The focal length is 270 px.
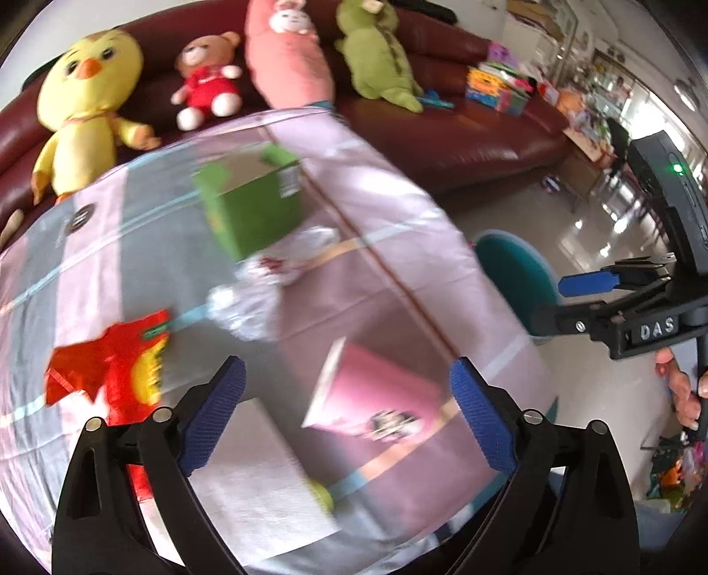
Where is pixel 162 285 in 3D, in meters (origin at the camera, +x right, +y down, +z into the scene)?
(-0.210, -0.002, 0.261)

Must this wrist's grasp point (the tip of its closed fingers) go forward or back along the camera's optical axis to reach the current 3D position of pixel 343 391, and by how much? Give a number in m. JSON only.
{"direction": "forward", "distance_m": 0.037}

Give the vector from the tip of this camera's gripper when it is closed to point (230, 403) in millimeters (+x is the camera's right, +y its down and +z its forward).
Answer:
(-46, 11, -36)

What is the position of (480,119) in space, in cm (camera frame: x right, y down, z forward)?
(60.7, -76.2, 94.8)

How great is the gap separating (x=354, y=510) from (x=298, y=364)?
14.2 cm

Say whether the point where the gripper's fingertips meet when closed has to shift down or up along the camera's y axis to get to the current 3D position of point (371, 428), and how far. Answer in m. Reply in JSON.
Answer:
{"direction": "down", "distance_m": 0.063}

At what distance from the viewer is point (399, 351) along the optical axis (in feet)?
0.830

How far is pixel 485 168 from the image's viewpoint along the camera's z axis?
0.772 m

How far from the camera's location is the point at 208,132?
0.435m

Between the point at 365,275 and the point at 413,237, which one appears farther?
the point at 413,237

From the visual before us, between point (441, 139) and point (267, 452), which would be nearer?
point (267, 452)

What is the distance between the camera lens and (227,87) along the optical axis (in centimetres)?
55.6

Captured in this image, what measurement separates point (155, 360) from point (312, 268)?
189 mm

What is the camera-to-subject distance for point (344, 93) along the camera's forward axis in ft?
2.639

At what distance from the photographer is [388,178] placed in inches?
14.76

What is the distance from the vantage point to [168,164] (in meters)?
0.390

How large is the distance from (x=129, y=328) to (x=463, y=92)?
5.638ft

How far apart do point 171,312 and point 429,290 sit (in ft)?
0.926

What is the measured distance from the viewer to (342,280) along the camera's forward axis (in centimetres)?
29.1

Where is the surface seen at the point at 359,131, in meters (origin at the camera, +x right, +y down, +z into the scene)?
(0.038, -0.425, 0.653)

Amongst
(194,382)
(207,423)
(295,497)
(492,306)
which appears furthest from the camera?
(492,306)

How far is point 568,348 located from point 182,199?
131.4 cm

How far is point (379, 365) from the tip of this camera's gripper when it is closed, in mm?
61

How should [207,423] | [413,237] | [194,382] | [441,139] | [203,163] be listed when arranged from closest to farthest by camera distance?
[207,423] < [194,382] < [413,237] < [203,163] < [441,139]

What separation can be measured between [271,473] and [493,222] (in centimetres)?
136.4

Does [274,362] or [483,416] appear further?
[274,362]

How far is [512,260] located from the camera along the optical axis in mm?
497
